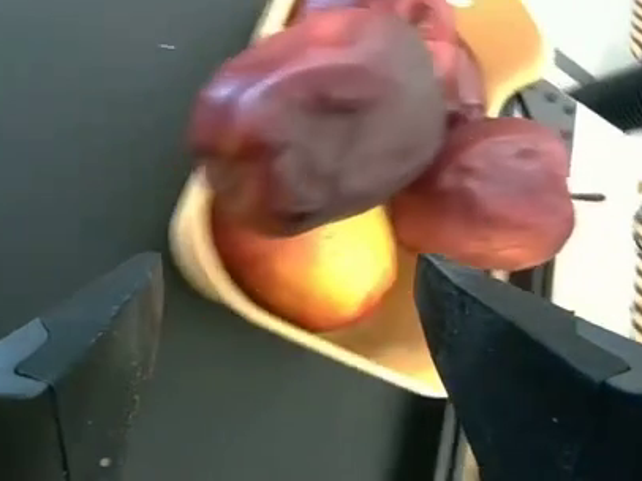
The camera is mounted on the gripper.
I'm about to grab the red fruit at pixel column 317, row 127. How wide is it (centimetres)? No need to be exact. 7
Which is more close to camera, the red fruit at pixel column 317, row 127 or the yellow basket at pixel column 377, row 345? red fruit
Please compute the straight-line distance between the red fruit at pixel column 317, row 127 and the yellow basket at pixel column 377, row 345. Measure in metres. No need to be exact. 0.12
